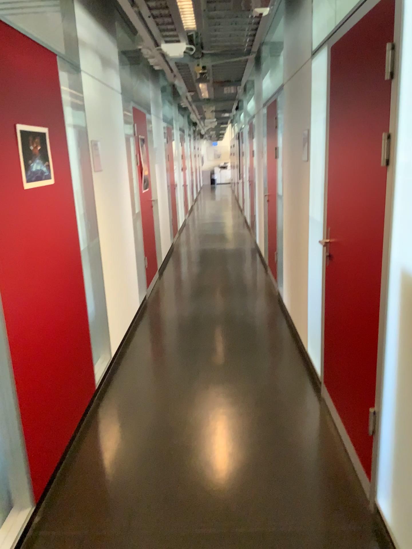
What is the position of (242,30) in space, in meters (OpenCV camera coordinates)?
(0.26, -1.65, 3.14)

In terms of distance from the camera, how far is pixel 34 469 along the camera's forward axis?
80.4 inches

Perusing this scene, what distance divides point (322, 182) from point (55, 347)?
1870mm

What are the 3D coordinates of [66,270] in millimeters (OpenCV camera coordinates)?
(-797, 10, 2615)

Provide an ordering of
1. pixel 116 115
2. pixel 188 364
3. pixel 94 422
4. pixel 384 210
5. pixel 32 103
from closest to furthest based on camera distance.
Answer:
pixel 384 210 < pixel 32 103 < pixel 94 422 < pixel 188 364 < pixel 116 115

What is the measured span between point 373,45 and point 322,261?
52.2 inches

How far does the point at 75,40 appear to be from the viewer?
9.83 feet

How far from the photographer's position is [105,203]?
361cm

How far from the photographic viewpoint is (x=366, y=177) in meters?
1.87

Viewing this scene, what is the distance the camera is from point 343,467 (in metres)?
2.28

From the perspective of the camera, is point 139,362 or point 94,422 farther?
point 139,362

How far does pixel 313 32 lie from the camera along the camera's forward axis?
9.59 feet

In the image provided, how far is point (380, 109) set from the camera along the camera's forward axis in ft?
5.62

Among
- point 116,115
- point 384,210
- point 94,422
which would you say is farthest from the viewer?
point 116,115

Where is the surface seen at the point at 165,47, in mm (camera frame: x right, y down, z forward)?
(-284, -1580, 3244)

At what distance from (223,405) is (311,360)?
798 mm

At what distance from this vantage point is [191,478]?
226 centimetres

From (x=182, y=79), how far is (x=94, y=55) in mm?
925

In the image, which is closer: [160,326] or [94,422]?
[94,422]

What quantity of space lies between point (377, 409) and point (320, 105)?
1.84 meters

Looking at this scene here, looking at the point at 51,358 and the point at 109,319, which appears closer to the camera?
the point at 51,358

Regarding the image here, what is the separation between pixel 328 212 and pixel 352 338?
723 mm

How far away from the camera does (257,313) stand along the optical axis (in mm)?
4586
